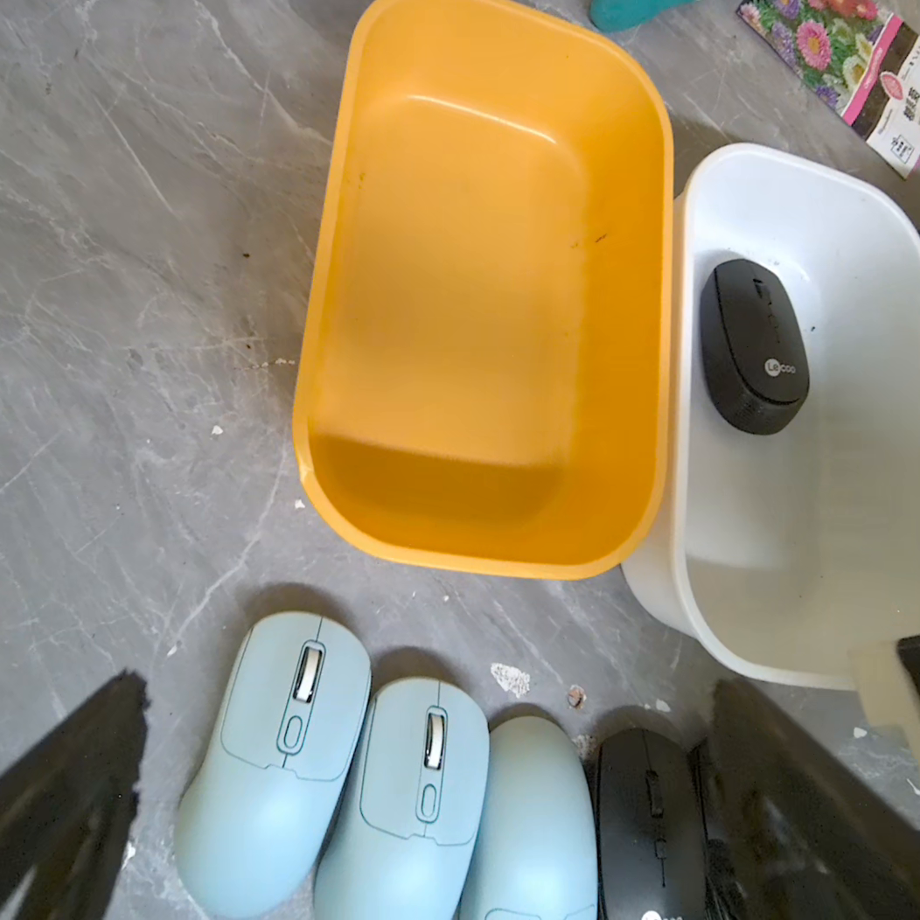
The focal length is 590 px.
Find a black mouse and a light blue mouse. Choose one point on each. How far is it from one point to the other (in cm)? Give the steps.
Black mouse: pixel (651, 826), depth ≈ 26.3 cm
Light blue mouse: pixel (260, 801), depth ≈ 21.8 cm
Gap in the image plane ≈ 16.8 cm
Depth gap = 26.3 - 21.8 = 4.5 cm
Distance = √(gap in the image plane² + depth gap²) = √(16.8² + 4.5²) = 17.4 cm
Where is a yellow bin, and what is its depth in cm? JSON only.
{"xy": [487, 335], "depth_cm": 31.4}
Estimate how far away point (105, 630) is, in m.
0.246
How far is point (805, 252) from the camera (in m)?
0.369
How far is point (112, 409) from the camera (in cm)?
26.2
